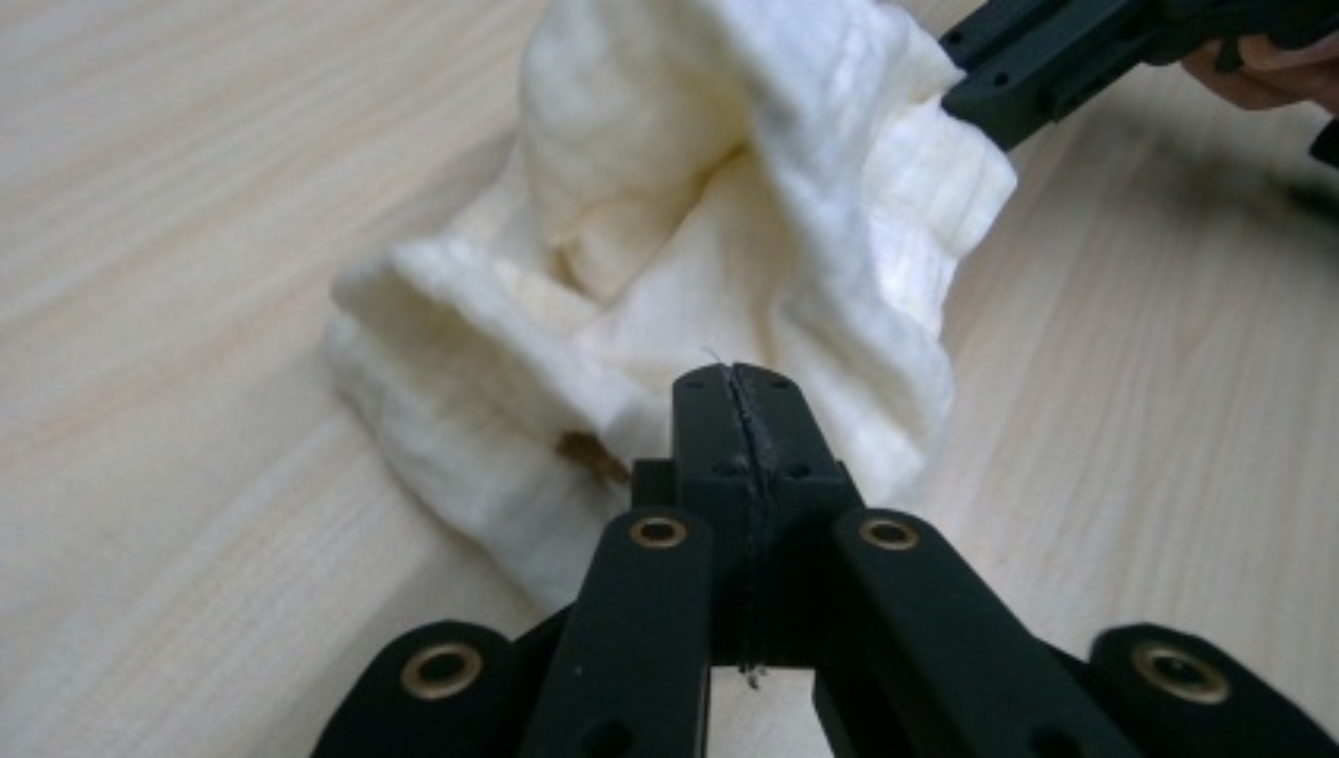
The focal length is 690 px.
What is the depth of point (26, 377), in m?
0.132
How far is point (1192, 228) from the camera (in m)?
0.232
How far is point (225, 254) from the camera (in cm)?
15.3
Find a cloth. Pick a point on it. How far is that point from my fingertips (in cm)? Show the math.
Where the fingertips would meet: pixel (728, 424), depth ~ 11.4 cm
Cloth: pixel (740, 200), depth ~ 13.3 cm
Forward = object depth - fingertip depth = 13.3 - 11.4 = 1.9 cm
Right of the fingertips ~ 0.4 cm
Down from the fingertips ~ -4.2 cm
Straight-line distance = sqrt(forward**2 + right**2 + down**2) = sqrt(1.9**2 + 0.4**2 + (-4.2)**2) = 4.6 cm
